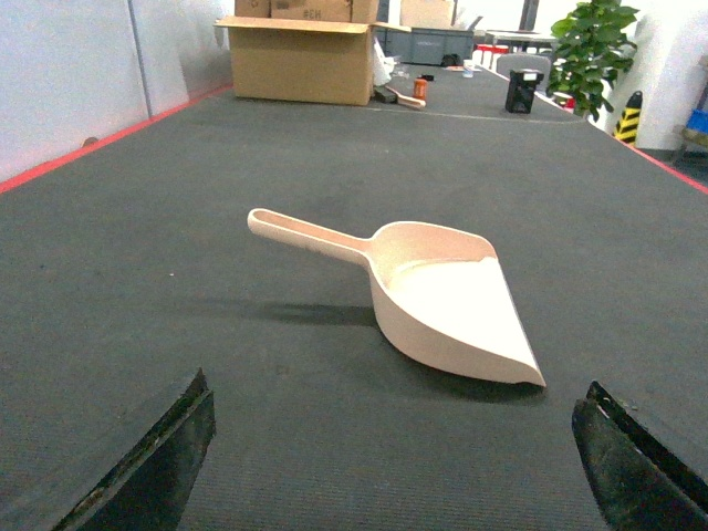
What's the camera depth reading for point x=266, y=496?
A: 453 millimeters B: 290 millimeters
B
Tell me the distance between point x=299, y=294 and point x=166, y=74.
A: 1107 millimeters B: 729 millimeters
A
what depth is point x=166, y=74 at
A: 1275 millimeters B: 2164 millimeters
A
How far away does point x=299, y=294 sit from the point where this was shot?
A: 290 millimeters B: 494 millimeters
B
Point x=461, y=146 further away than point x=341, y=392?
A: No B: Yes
B
